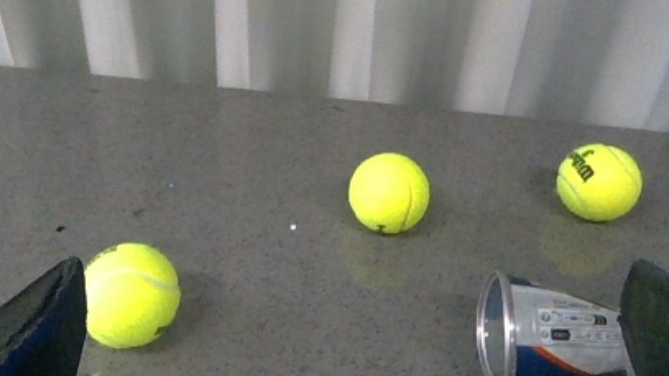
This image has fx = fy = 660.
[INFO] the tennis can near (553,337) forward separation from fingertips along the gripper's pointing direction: 7.6 in
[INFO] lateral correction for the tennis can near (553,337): right
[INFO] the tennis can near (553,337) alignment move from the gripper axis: 5.6 in right / 8.3 in down
